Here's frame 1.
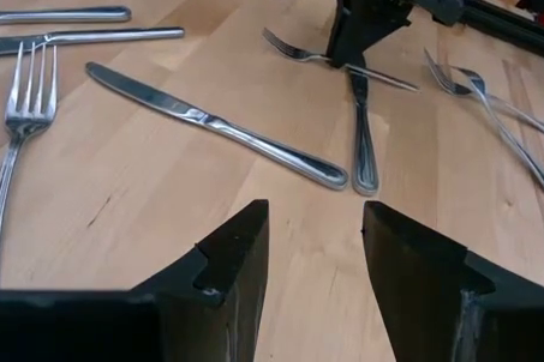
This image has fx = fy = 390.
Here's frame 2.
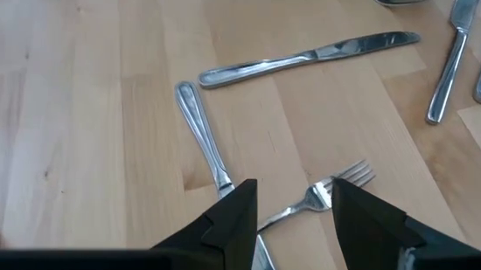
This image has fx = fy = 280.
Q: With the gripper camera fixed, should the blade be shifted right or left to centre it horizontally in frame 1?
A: right
